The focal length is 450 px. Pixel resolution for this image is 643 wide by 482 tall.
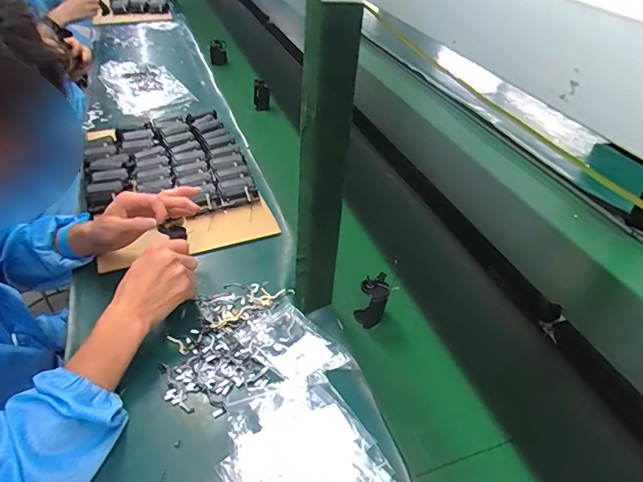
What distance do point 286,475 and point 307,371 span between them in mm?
128

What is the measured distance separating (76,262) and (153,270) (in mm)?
230

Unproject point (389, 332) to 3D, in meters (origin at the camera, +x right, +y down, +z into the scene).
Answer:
(0.098, 0.132, 0.652)

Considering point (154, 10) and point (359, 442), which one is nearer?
point (359, 442)

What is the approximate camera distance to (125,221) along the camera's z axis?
637 mm

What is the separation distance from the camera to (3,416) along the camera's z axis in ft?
1.518

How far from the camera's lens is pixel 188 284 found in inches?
23.24

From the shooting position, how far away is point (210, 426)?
0.520 m

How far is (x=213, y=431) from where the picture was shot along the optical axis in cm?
51.5

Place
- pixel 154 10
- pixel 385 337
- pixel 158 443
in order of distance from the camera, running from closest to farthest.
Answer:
pixel 158 443, pixel 385 337, pixel 154 10

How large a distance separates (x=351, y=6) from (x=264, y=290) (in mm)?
419

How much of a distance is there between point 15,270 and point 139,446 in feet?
1.442

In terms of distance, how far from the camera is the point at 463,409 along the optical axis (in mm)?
569

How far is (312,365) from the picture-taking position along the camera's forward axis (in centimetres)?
58.1

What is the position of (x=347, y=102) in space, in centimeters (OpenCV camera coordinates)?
(2.6, -14.0, 45.4)

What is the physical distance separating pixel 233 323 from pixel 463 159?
0.684m

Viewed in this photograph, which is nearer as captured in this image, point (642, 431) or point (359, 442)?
point (359, 442)

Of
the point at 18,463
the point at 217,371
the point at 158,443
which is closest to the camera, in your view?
the point at 18,463

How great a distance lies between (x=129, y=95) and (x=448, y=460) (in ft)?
3.636

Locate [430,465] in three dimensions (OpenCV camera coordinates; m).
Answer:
(0.121, 0.251, 0.505)

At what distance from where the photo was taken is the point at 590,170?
105.5 centimetres

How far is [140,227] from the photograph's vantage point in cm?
65.0

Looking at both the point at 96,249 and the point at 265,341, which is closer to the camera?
the point at 265,341
